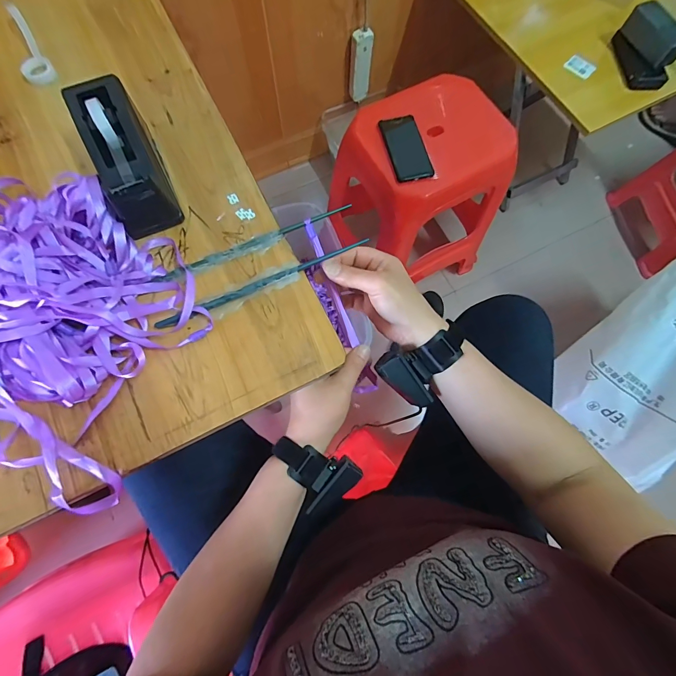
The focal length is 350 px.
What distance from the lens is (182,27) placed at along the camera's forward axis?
750 mm

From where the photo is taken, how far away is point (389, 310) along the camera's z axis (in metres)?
0.37

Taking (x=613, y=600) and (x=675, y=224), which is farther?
(x=675, y=224)

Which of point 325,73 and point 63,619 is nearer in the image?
point 63,619

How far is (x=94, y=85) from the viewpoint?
36.1cm

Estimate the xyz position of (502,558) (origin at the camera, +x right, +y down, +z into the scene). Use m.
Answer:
(0.116, 0.155, 0.248)

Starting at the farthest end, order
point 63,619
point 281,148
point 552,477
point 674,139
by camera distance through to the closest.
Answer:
point 674,139, point 281,148, point 63,619, point 552,477

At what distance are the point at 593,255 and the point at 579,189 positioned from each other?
24.9cm

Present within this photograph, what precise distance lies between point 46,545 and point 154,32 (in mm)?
1261

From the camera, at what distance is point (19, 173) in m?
0.41

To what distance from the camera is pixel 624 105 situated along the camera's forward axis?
84.0 centimetres

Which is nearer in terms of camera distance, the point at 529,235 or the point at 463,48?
the point at 463,48

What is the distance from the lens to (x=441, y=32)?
3.649ft

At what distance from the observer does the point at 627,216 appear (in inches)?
49.26

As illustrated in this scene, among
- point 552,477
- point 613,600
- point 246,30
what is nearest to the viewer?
point 613,600

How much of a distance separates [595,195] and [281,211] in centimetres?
115.6

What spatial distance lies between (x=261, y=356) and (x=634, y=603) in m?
0.32

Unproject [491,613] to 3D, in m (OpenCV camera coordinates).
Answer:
(0.093, 0.167, 0.213)

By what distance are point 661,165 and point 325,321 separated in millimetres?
1379

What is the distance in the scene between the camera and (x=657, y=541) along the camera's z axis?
247mm

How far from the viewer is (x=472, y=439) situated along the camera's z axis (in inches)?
15.37

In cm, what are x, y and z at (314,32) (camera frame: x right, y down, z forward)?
(-6.3, -81.0, 93.1)
